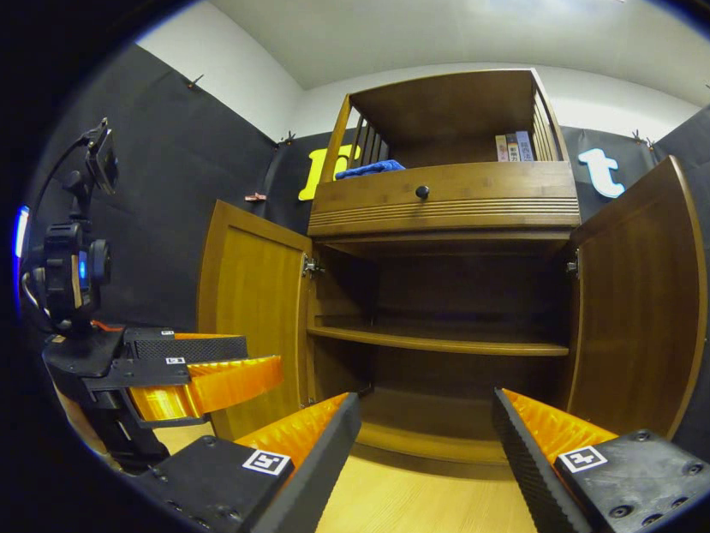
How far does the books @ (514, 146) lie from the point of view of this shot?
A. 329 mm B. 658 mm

B

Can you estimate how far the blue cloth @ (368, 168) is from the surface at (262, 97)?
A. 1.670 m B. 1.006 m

A

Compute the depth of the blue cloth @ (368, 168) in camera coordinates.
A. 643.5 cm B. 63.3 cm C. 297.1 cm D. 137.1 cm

B

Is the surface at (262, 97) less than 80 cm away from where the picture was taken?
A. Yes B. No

B

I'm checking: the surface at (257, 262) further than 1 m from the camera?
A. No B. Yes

A

